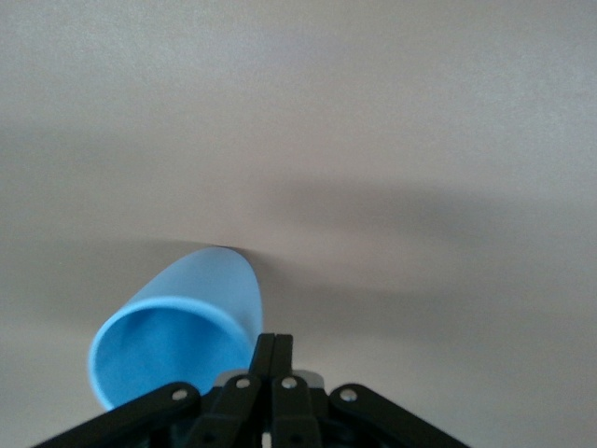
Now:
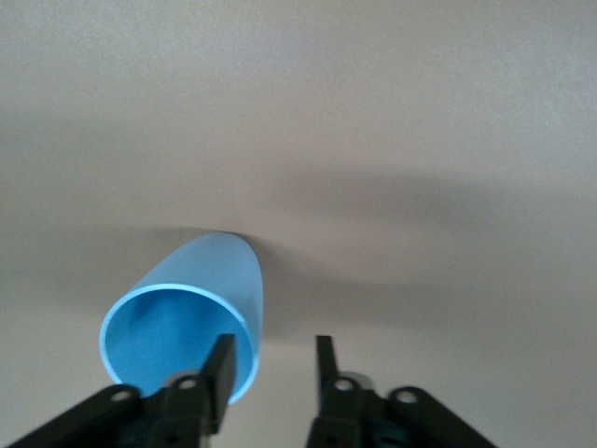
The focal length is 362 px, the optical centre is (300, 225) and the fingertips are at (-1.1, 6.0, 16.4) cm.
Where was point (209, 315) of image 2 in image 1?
[206, 332]
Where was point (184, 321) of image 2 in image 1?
[179, 339]
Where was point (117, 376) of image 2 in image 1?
[106, 398]
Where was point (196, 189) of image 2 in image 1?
[191, 202]
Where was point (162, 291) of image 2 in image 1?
[157, 308]
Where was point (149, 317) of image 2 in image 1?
[142, 335]
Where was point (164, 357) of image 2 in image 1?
[157, 376]
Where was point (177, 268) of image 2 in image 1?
[173, 283]
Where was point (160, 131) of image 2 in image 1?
[155, 143]
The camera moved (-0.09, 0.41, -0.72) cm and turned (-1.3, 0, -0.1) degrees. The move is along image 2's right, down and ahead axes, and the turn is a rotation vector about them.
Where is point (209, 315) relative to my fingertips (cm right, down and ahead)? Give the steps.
Match in image 1: (206, 332)
Lens distortion: small
With the camera's turn undone = (206, 332) rotated by (1.3, 0, 0.1) degrees = (206, 323)
Parallax in y = 323 - 315 = 8 px, too small to triangulate
Depth by eye ≈ 25.5 cm
Right of the camera = (x - centre x) * depth / focal length = (209 - 300) * 25.5 / 362 = -6.4 cm
Down from the camera = (y - centre y) * depth / focal length = (315 - 225) * 25.5 / 362 = 6.3 cm
Offset = (right, down, depth) - fingertips = (-6.4, 6.3, 25.5) - (-1.1, 6.0, 16.4) = (-5.3, 0.3, 9.1) cm
Between the fingers? no
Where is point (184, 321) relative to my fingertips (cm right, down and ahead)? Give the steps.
Match in image 1: (179, 339)
Lens distortion: small
With the camera's turn undone = (179, 339) rotated by (1.3, 0, 0.1) degrees = (180, 330)
Parallax in y = 330 - 321 = 9 px, too small to triangulate
Depth by eye ≈ 24.0 cm
Right of the camera = (x - centre x) * depth / focal length = (184 - 300) * 24.0 / 362 = -7.7 cm
Down from the camera = (y - centre y) * depth / focal length = (321 - 225) * 24.0 / 362 = 6.4 cm
Offset = (right, down, depth) - fingertips = (-7.7, 6.4, 24.0) - (-1.1, 6.0, 16.4) = (-6.6, 0.4, 7.6) cm
Between the fingers? no
